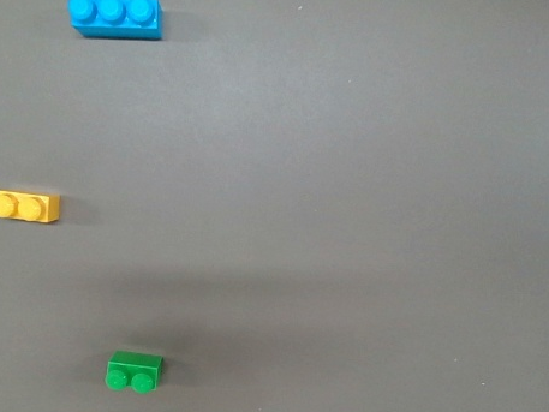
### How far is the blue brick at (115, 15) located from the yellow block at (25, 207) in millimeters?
234

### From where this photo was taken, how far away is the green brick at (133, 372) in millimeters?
579

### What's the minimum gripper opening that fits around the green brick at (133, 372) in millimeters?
67

